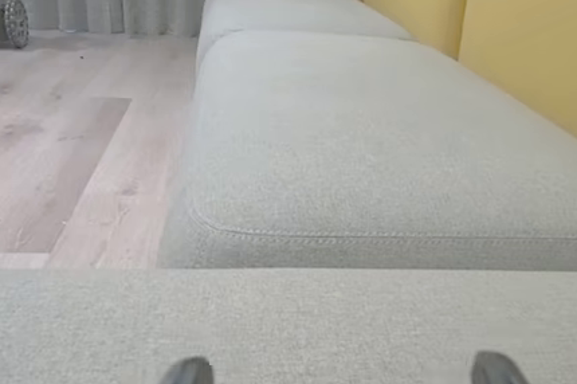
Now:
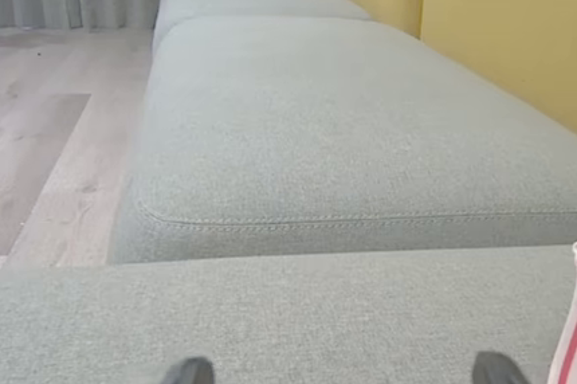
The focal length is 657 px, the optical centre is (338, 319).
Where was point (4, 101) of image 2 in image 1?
[48, 102]
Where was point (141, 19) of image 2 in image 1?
[182, 27]
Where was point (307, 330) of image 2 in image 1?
[364, 341]
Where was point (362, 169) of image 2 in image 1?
[407, 189]
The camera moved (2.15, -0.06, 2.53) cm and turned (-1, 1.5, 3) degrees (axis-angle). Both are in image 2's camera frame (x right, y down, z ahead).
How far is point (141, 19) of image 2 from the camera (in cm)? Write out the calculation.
Match in image 1: (182, 27)
Lens distortion: small
Corrected for the turn = (182, 27) rotated by (1, -1.5, -3) degrees = (147, 20)
Shift in x = 147 - 141 = 6 px, too small to triangulate
Estimated depth ~ 338.6 cm
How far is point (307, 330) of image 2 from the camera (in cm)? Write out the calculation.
Match in image 1: (364, 341)
Lens distortion: small
Corrected for the turn = (364, 341) rotated by (1, -1.5, -3) degrees = (348, 329)
Shift in x = 348 - 307 = 41 px
Pixels from centre = 348 - 338 = 10 px
Depth = (focal length * move right - pixels from centre * move ahead) / shift = (657 * 2.15 - 10 * 2.53) / 41 = (1412.55 - 25.3) / 41 = 1387.25 / 41 = 33.8 cm
